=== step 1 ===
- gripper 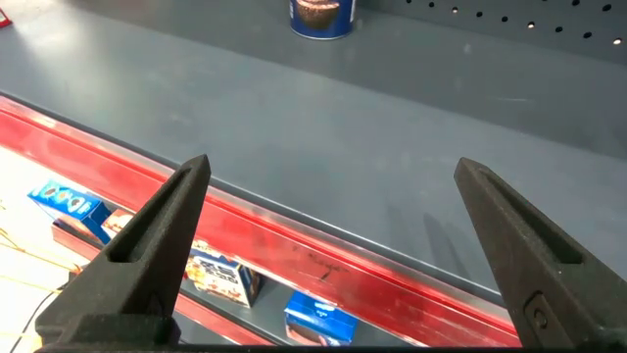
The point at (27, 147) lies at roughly 27 cm from the camera.
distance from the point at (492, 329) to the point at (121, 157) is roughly 26 cm
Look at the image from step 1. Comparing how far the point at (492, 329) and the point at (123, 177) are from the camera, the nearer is the point at (492, 329).
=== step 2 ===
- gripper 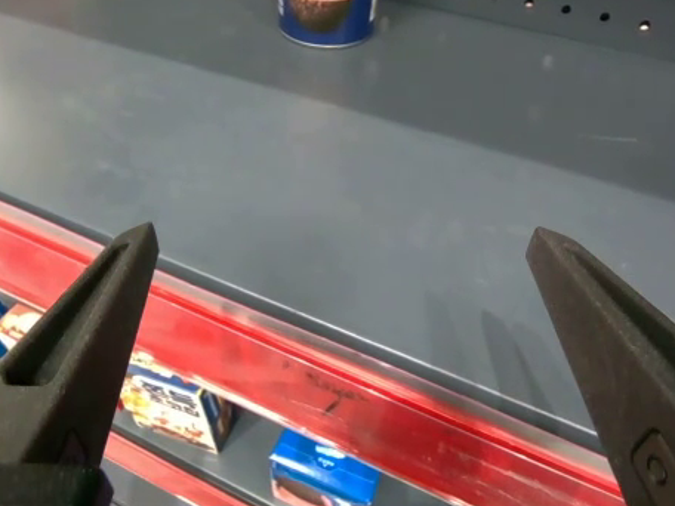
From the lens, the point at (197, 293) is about 20 cm away.
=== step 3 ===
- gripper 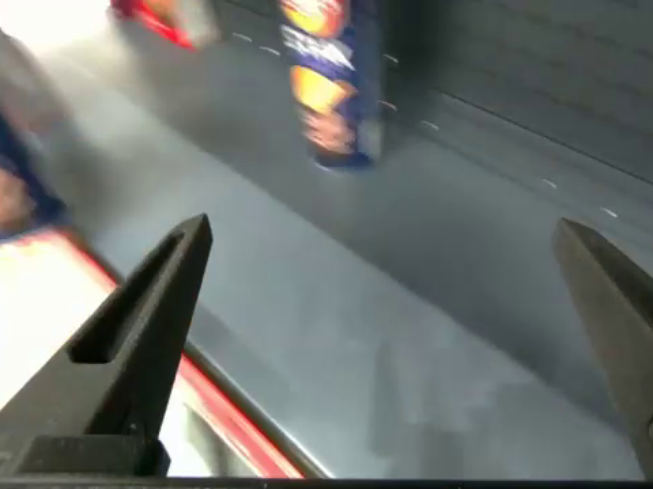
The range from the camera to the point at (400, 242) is 37 cm.
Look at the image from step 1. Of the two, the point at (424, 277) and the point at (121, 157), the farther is the point at (121, 157).
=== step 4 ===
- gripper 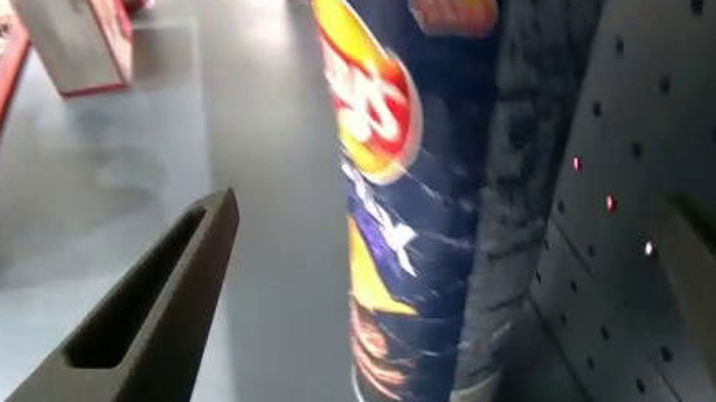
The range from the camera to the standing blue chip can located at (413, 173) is 13 cm.
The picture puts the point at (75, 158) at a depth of 37 cm.
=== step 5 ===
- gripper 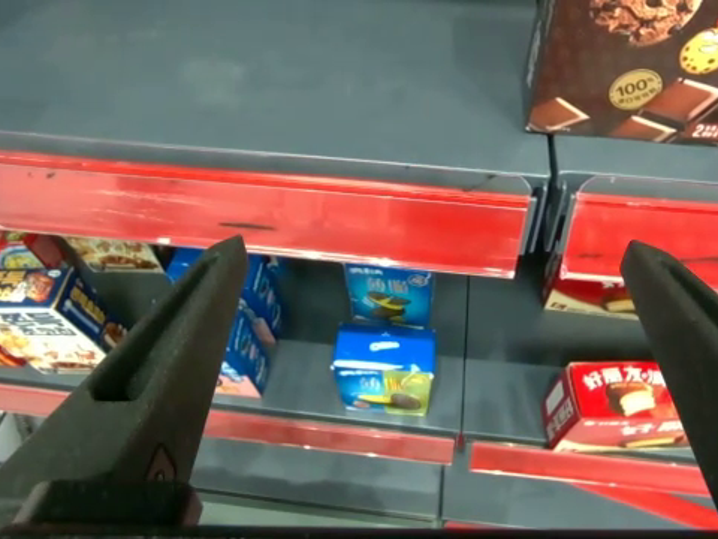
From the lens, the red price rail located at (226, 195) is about 22 cm away.
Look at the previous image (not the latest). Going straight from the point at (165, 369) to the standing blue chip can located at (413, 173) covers 7 cm.
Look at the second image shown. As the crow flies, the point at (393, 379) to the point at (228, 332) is 7 cm.
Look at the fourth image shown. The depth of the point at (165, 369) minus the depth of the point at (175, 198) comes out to -25 cm.
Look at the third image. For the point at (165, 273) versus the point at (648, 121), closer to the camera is the point at (165, 273).
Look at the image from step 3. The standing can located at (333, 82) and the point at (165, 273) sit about 30 cm from each other.
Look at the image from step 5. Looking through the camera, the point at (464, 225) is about 21 cm away.
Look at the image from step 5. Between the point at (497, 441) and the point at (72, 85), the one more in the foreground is the point at (72, 85).
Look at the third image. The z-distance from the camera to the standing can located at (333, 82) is 36 cm.
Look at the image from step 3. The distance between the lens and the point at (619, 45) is 28 cm.
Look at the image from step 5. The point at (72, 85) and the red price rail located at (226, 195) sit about 11 cm from each other.
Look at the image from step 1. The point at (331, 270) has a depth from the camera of 20 cm.
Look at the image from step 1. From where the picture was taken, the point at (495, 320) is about 17 cm away.
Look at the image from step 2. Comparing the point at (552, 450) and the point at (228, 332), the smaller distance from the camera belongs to the point at (552, 450).
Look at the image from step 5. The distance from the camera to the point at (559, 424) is 47 cm.
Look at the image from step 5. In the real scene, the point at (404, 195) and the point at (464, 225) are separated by 3 cm, point to point.
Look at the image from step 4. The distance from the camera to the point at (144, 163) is 36 cm.
